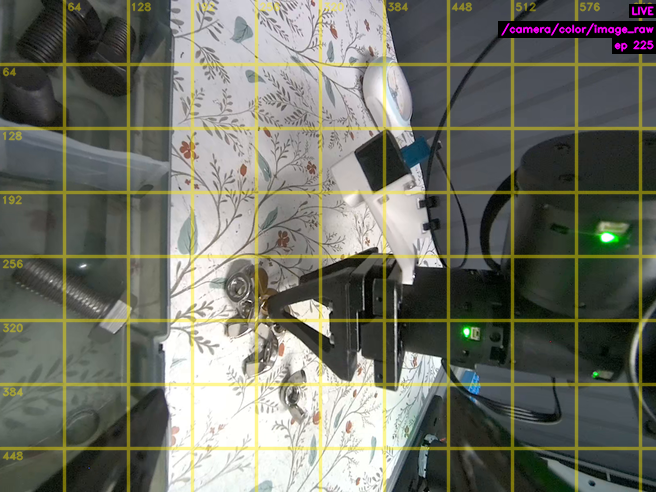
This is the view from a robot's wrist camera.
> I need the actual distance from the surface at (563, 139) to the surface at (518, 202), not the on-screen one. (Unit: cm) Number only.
4.0
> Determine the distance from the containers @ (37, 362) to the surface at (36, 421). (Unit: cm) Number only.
2.6
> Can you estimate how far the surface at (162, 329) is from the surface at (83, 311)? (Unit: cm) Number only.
4.3
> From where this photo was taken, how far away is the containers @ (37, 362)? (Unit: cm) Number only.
12.3
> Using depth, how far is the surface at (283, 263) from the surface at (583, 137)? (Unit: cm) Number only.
21.0
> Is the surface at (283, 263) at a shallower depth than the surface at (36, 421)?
no
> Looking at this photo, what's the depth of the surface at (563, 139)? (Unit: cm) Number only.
14.7
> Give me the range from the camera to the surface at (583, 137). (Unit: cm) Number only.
14.5
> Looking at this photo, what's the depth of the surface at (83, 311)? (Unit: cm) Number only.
12.7
